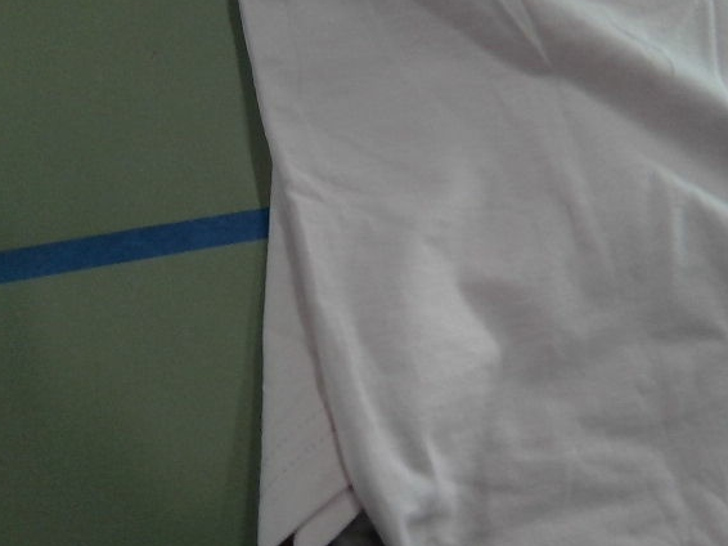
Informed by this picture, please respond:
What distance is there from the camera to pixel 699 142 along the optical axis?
0.207 metres

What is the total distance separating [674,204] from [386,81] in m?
0.105

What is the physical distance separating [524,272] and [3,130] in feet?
0.561

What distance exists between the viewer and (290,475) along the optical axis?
0.163m

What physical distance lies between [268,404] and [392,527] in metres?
0.048

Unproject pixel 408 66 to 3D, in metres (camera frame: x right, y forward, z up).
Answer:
(0.015, 0.208, 0.071)

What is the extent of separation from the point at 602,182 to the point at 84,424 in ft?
0.580

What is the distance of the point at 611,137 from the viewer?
0.674 ft

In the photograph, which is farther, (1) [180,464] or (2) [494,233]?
(2) [494,233]

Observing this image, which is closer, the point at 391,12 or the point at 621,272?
the point at 621,272

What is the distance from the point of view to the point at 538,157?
201mm

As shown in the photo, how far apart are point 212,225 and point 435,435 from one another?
3.67 inches

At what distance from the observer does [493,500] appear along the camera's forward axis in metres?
0.168

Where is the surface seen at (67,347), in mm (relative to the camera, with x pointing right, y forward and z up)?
(-86, 176, -22)

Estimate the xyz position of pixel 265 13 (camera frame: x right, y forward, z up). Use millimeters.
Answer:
(-34, 210, 90)

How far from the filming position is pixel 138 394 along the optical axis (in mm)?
173

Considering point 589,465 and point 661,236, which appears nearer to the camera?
point 589,465

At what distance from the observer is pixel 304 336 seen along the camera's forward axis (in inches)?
6.96

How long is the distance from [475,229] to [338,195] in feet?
0.147

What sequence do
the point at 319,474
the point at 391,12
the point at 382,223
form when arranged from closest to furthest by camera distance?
1. the point at 319,474
2. the point at 382,223
3. the point at 391,12

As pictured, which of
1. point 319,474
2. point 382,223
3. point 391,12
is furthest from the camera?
point 391,12

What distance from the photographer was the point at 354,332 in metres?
0.177

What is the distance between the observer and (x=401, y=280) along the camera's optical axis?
7.19 inches
